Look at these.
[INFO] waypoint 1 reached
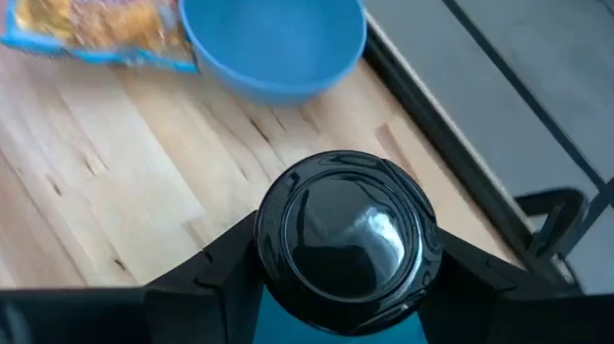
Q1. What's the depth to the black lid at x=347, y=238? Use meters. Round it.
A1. 0.07m

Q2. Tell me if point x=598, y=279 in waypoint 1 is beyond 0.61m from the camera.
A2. yes

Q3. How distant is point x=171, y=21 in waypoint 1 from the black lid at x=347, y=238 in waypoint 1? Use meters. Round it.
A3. 0.26m

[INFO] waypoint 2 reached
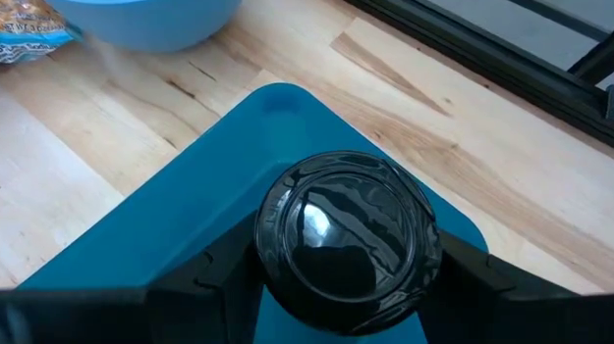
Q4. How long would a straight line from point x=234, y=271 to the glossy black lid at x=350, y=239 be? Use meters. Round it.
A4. 0.03m

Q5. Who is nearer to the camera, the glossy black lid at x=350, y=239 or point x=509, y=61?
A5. the glossy black lid at x=350, y=239

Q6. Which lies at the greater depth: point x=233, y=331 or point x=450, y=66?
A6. point x=450, y=66

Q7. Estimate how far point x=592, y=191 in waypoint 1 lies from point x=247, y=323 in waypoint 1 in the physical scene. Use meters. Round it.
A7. 2.06m

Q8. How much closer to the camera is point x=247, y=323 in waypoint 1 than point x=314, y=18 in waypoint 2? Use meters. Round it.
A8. 0.18m

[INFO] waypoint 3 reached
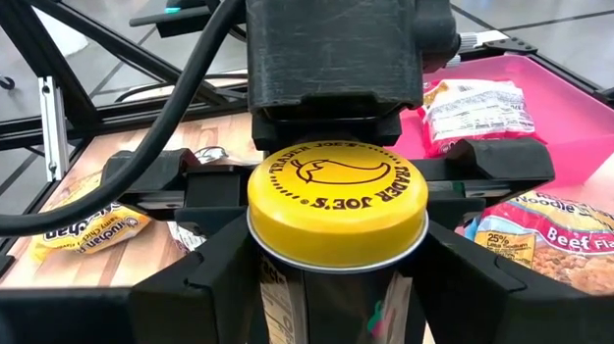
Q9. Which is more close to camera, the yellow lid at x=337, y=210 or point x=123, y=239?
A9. the yellow lid at x=337, y=210

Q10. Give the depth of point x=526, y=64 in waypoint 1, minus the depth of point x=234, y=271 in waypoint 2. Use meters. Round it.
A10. 1.67m

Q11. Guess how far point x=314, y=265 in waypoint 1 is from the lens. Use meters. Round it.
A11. 0.07m

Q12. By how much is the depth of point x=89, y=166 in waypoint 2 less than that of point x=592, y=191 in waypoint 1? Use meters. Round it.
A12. 1.36m

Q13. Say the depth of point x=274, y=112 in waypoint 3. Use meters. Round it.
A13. 0.10m

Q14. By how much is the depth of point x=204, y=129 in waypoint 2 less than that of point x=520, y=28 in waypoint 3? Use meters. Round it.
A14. 2.65m

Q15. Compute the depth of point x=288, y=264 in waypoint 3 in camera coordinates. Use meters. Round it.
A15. 0.07m

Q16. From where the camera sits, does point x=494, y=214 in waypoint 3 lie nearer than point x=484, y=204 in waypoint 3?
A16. no

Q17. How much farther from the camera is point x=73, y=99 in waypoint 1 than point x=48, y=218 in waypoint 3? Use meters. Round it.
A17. 0.17m

